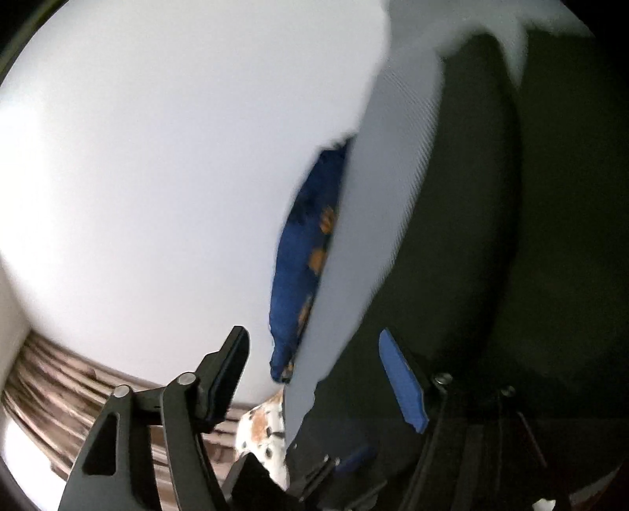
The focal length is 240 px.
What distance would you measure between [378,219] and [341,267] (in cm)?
16.0

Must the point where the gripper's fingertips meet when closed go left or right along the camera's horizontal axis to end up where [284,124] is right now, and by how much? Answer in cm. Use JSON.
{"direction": "left", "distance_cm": 6.7}

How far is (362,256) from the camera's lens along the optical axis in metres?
0.359

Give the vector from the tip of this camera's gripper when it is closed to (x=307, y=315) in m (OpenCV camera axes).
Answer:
(-0.017, 0.107, 0.577)

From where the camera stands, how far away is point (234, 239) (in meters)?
0.671

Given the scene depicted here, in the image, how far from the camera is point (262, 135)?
514mm

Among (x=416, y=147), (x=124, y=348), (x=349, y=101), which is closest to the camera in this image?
(x=416, y=147)

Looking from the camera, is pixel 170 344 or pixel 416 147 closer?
pixel 416 147

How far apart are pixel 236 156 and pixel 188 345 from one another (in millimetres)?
824

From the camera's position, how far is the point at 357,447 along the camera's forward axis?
205 mm

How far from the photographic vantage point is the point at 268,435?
2.687 feet

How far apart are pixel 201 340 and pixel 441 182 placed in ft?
3.338

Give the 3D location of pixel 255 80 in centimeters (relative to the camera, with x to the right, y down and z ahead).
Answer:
(-13.5, -43.9, 43.2)

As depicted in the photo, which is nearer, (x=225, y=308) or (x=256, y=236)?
(x=256, y=236)

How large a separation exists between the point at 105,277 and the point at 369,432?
102.9 cm

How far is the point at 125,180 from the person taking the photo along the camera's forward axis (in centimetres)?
52.7

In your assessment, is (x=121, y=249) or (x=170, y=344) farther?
(x=170, y=344)

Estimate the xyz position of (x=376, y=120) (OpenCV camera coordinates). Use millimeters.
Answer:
(114, -261, 361)

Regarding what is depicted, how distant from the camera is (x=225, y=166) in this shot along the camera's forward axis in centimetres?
55.3

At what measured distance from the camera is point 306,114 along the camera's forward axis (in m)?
0.488

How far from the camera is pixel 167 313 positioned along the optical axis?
82.0 cm

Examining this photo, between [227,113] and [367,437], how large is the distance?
66.9 centimetres

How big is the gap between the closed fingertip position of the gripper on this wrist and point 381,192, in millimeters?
258

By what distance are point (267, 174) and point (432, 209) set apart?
1.576 ft

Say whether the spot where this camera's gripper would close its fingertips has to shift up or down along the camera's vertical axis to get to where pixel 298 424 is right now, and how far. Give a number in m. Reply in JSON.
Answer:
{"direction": "down", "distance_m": 0.414}

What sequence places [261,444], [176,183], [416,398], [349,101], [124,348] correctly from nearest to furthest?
[416,398], [349,101], [176,183], [261,444], [124,348]

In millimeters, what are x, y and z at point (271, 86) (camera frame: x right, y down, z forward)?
(-97, -423, 444)
